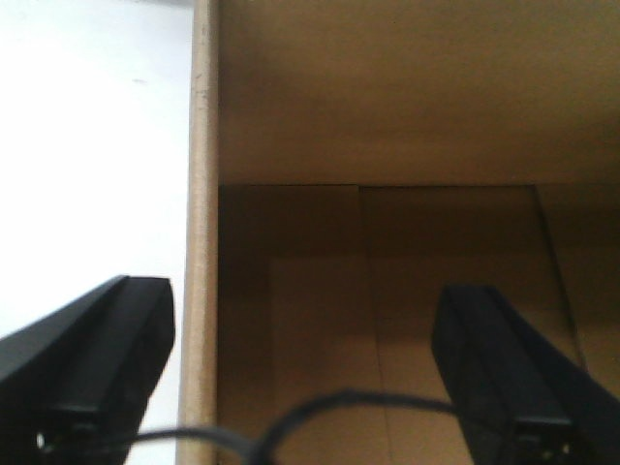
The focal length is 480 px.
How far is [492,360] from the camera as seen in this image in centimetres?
9.1

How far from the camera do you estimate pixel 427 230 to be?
45.4 cm

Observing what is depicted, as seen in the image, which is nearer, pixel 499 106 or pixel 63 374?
pixel 63 374

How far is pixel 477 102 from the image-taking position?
33.3cm

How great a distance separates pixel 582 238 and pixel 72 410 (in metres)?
0.50

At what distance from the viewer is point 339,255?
1.414ft

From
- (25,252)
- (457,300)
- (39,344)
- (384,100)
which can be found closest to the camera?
(39,344)

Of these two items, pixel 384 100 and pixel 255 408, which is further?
pixel 255 408

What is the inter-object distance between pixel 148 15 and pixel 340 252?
32.7 cm

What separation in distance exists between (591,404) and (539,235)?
1.411ft

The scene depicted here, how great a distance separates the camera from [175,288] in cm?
39.5

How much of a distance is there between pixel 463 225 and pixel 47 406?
43.3 cm

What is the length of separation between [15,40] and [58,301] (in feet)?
0.88

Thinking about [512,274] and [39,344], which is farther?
[512,274]

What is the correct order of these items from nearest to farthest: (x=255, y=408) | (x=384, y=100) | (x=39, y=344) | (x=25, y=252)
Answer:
1. (x=39, y=344)
2. (x=384, y=100)
3. (x=255, y=408)
4. (x=25, y=252)

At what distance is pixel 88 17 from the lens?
498mm

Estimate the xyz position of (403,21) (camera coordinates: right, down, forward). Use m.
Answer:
(0.054, -0.099, 0.251)

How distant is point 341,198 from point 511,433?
378mm

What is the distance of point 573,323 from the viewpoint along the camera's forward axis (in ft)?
1.39

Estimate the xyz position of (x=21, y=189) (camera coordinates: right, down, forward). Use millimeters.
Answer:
(-239, -19, 416)

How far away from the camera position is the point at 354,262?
430 millimetres

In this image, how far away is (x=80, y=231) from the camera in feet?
1.35

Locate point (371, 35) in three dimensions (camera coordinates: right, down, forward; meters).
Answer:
(0.039, -0.094, 0.258)
